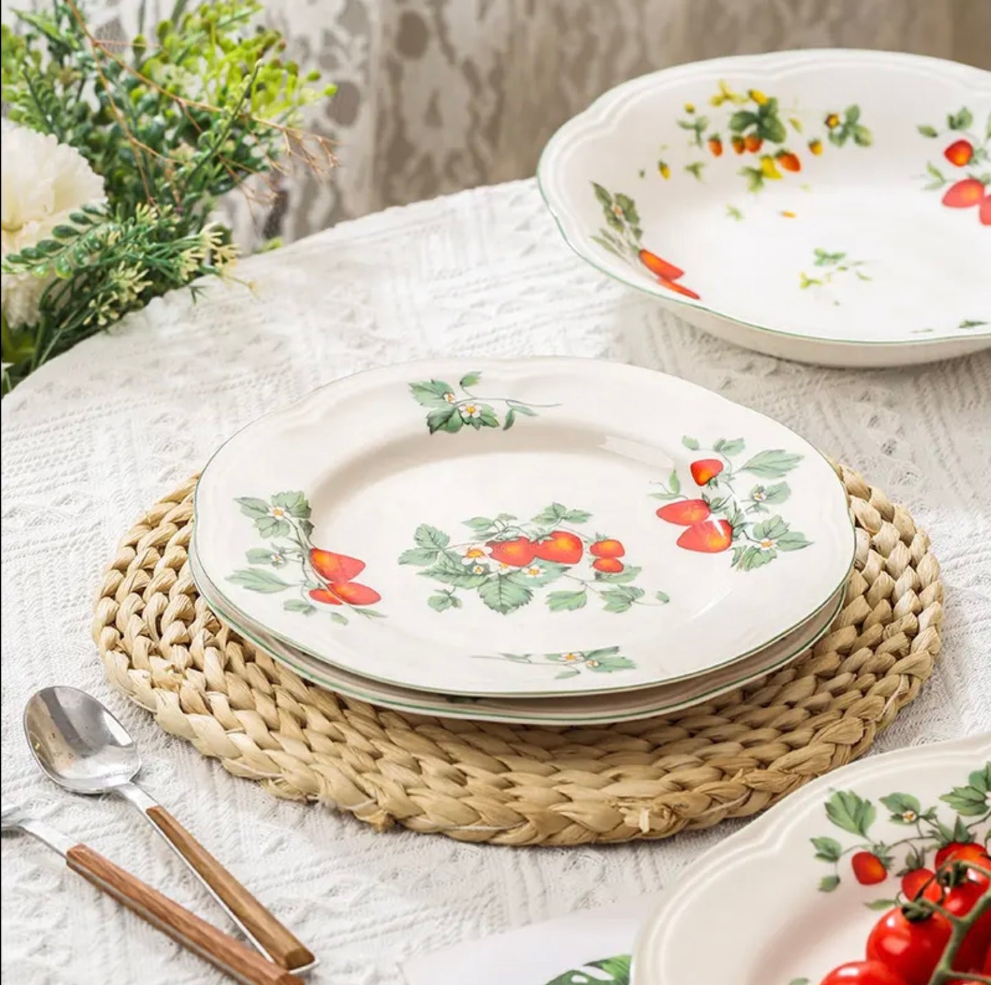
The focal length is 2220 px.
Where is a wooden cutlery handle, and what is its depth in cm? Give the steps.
Pixel: (234, 894)
Edge pixels: (151, 809), (302, 967)
Span in pixels = √((302 − 151)² + (967 − 809)²) = 219 px
Physical span ≈ 7.5 cm
Depth = focal length × physical span / span in pixels = 2220 × 7.5 / 219 = 76.0 cm
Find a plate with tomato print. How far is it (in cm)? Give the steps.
Pixel: (521, 527)
Edge pixels: (199, 523), (848, 532)
Span in pixels = √((848 − 199)² + (532 − 523)²) = 649 px
Physical span ≈ 26.9 cm
Depth = focal length × physical span / span in pixels = 2220 × 26.9 / 649 = 92.0 cm
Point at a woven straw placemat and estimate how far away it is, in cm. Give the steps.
Pixel: (521, 758)
Edge pixels: (111, 681), (896, 710)
Span in pixels = √((896 − 111)² + (710 − 681)²) = 786 px
Physical span ≈ 29.7 cm
Depth = focal length × physical span / span in pixels = 2220 × 29.7 / 786 = 83.9 cm
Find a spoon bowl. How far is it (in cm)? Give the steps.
Pixel: (79, 741)
Edge pixels: (29, 699), (129, 782)
Span in pixels = √((129 − 29)² + (782 − 699)²) = 130 px
Physical span ≈ 4.9 cm
Depth = focal length × physical span / span in pixels = 2220 × 4.9 / 130 = 83.7 cm
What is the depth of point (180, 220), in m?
1.16
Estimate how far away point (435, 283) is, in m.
1.18
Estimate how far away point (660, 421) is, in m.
0.98
